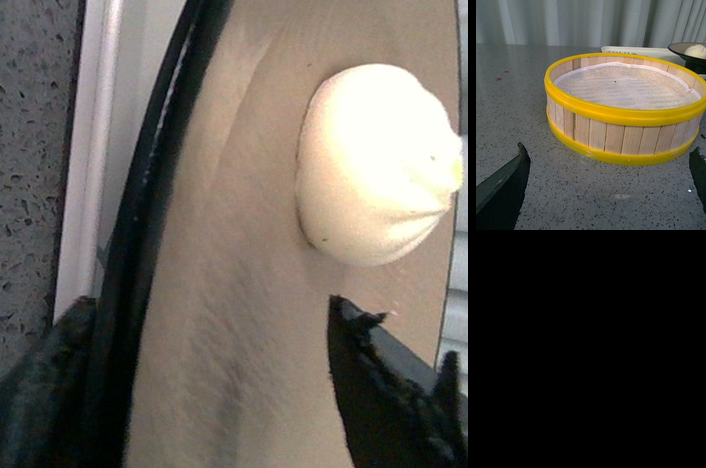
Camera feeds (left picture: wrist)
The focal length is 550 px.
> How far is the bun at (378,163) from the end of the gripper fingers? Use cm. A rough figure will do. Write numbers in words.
Seven centimetres
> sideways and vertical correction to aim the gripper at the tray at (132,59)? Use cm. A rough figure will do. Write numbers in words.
One centimetre to the left and three centimetres up
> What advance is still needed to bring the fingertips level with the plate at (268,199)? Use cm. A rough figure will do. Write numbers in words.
Four centimetres
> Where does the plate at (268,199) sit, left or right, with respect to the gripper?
Right
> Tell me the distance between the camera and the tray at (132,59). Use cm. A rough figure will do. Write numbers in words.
Twelve centimetres
